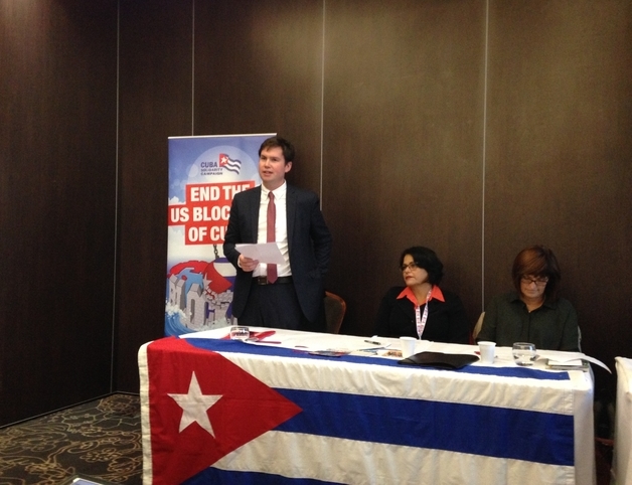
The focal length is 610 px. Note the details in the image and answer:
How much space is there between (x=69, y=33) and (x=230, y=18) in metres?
1.09

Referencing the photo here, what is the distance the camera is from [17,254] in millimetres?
3793

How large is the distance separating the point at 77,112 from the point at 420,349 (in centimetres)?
302

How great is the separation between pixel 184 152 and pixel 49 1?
1301mm

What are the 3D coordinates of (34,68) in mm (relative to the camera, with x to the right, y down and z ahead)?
(-1785, -1102, 3893)

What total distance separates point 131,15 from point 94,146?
1.03m

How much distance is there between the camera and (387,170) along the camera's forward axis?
382 cm

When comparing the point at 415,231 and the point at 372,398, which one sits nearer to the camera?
the point at 372,398

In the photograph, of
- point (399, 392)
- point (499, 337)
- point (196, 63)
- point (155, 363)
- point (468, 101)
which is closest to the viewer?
point (399, 392)

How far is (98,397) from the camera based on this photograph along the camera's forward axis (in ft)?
14.6

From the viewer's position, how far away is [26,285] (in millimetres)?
3854

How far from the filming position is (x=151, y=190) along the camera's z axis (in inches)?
177

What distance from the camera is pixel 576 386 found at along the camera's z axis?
1843 mm

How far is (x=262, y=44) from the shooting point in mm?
4160

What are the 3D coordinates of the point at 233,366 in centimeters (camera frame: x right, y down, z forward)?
(-31, 48, 235)

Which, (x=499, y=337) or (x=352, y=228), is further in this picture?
(x=352, y=228)

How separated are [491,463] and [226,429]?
0.99m

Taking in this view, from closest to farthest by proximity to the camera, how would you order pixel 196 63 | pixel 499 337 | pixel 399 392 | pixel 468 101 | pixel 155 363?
pixel 399 392
pixel 155 363
pixel 499 337
pixel 468 101
pixel 196 63

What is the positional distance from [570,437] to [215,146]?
9.50 ft

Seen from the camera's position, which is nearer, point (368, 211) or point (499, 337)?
point (499, 337)

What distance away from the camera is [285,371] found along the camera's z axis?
88.3 inches

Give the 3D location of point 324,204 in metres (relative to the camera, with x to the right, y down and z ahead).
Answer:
(0.06, -0.24, 3.98)

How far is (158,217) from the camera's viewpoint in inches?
176
